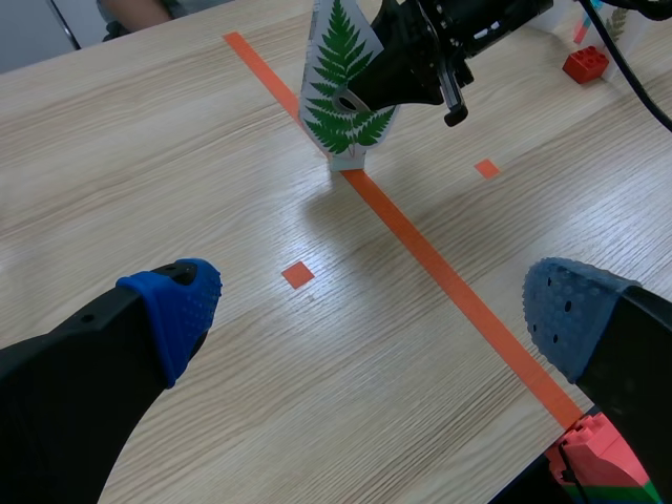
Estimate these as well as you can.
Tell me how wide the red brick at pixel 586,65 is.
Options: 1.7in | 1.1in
1.7in

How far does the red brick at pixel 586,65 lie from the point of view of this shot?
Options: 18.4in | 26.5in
18.4in

